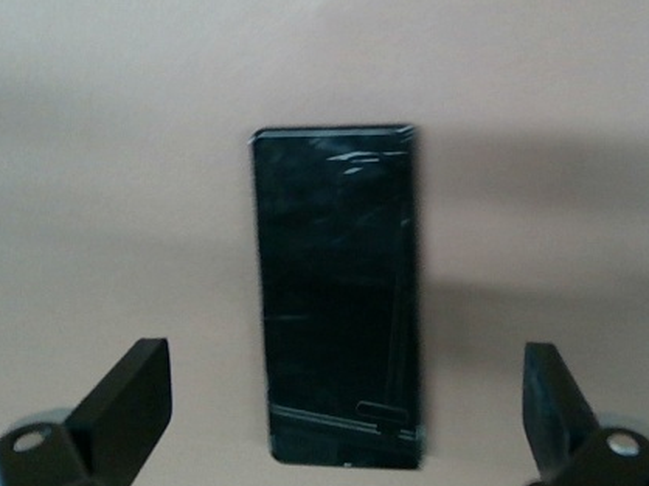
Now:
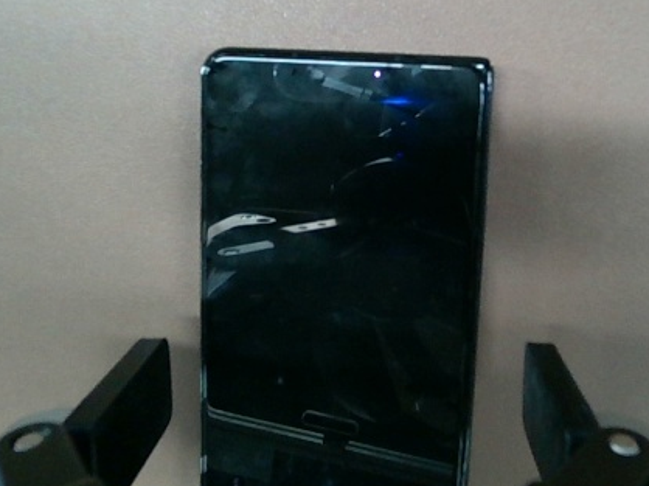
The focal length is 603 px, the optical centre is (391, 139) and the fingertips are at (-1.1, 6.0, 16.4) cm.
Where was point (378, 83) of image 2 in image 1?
[348, 145]
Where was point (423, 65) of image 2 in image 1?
[371, 138]
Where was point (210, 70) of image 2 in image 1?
[254, 142]
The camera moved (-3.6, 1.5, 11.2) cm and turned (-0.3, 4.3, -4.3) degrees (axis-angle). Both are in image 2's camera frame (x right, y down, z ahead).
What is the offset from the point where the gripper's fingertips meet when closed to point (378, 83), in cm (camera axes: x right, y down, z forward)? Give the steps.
Same point in image 1: (348, 145)
Lens distortion: small
Corrected for the turn = (348, 145) rotated by (0.3, -4.3, 4.3) degrees = (302, 137)
Parallax in x = 302 - 378 = -76 px
Pixels from centre = 302 - 391 = -89 px
Depth = (focal length * move right - pixels from centre * move ahead) / parallax = (603 * (-3.6) - (-89) * 11.2) / (-76) = (-2170.8 - (-996.8)) / (-76) = -1174 / (-76) = 15.4 cm
Right of the camera = (x - centre x) * depth / focal length = (378 - 391) * 15.4 / 603 = -0.3 cm
Down from the camera = (y - centre y) * depth / focal length = (83 - 139) * 15.4 / 603 = -1.4 cm
Offset = (right, down, depth) - fingertips = (-0.3, -1.4, 15.4) - (-1.1, 6.0, 16.4) = (0.8, -7.4, -1.0) cm
Between the fingers? no
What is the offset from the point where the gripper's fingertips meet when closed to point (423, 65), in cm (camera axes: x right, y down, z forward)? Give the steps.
Same point in image 1: (371, 138)
Lens distortion: small
Corrected for the turn = (371, 138) rotated by (0.3, -4.3, 4.3) degrees = (326, 132)
Parallax in x = 326 - 423 = -97 px
Pixels from centre = 326 - 391 = -65 px
Depth = (focal length * move right - pixels from centre * move ahead) / parallax = (603 * (-3.6) - (-65) * 11.2) / (-97) = (-2170.8 - (-728)) / (-97) = -1442.8 / (-97) = 14.9 cm
Right of the camera = (x - centre x) * depth / focal length = (423 - 391) * 14.9 / 603 = 0.8 cm
Down from the camera = (y - centre y) * depth / focal length = (65 - 139) * 14.9 / 603 = -1.8 cm
Offset = (right, down, depth) - fingertips = (0.8, -1.8, 14.9) - (-1.1, 6.0, 16.4) = (1.9, -7.8, -1.5) cm
Between the fingers? no
